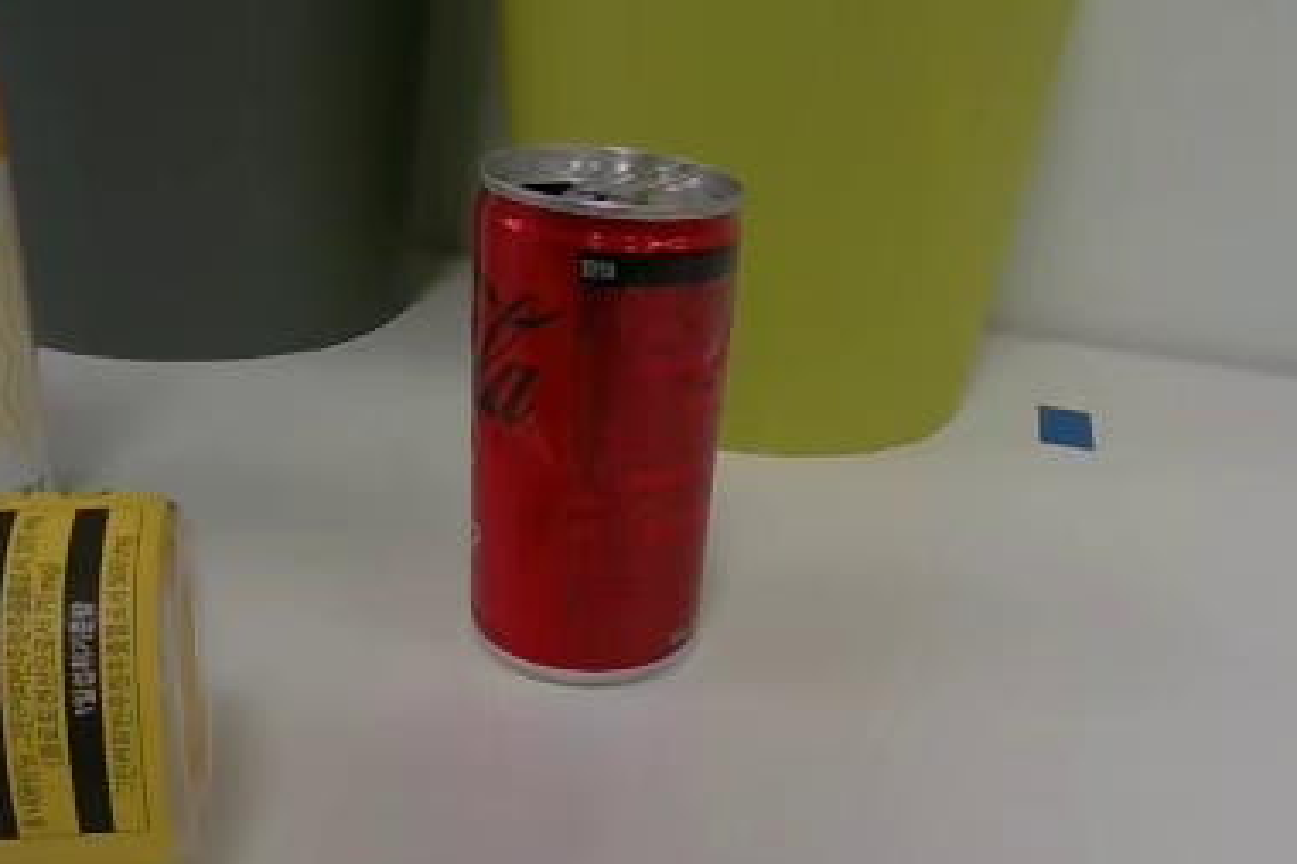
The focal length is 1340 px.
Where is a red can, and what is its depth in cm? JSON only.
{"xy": [602, 418], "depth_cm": 26.1}
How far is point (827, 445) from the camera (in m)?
0.424
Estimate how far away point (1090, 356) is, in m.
0.546
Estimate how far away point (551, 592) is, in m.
0.283
